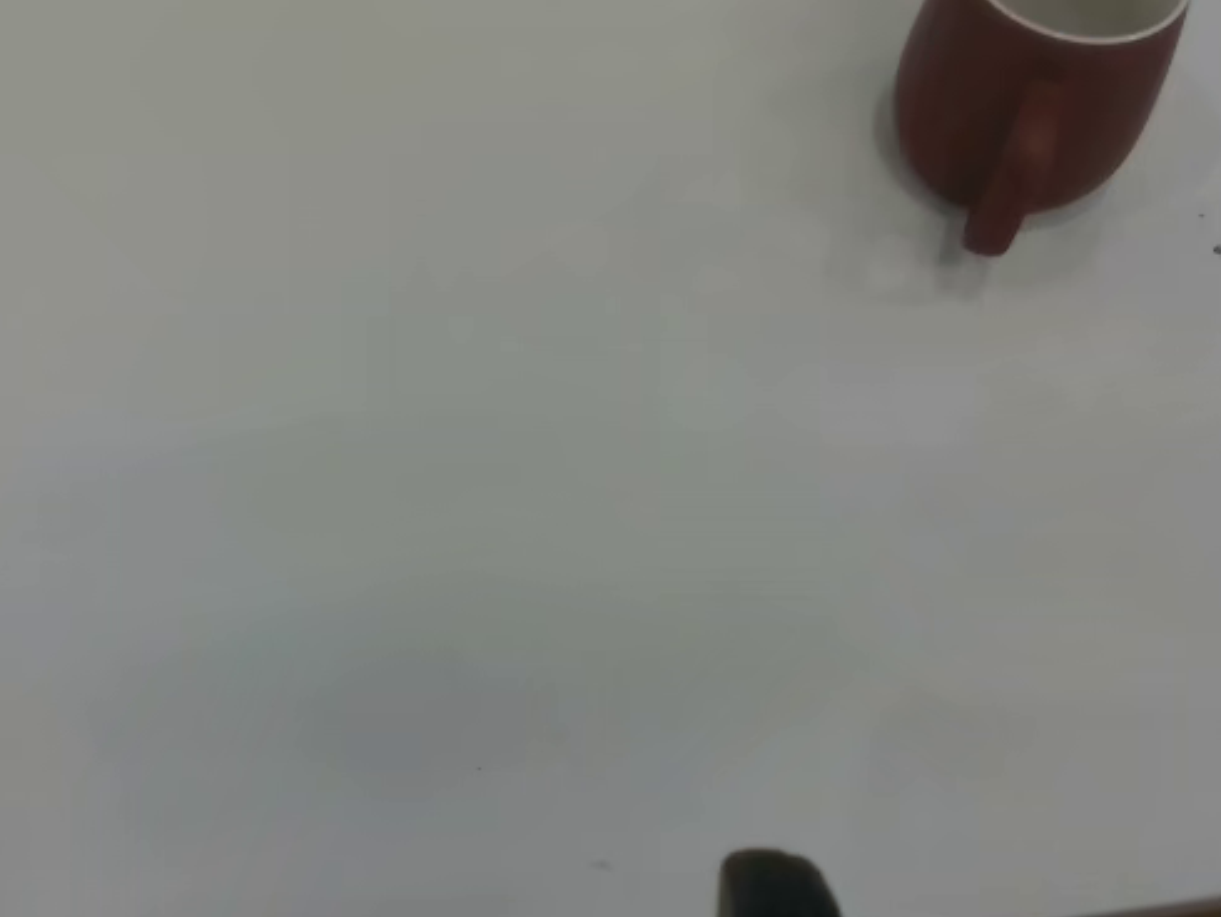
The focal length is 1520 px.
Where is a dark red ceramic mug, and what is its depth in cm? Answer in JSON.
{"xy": [1025, 93], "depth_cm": 51.3}
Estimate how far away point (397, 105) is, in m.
0.595
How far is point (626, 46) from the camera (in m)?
0.611
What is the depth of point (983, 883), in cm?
46.7
